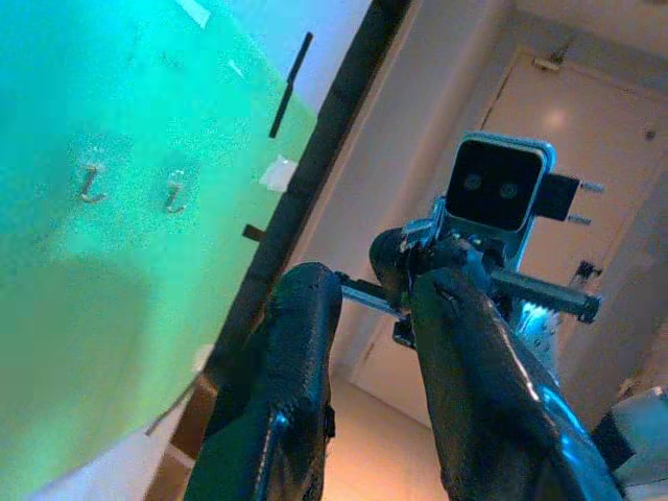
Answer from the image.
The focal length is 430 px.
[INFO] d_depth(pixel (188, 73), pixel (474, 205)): 11.0 centimetres.
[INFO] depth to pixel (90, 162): 28.9 centimetres.
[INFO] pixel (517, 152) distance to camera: 21.1 centimetres.
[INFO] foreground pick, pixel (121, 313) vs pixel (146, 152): Pixel (146, 152).
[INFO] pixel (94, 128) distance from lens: 27.9 centimetres.
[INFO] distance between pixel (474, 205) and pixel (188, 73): 25.1 centimetres.
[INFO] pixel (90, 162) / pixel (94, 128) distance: 2.4 centimetres.
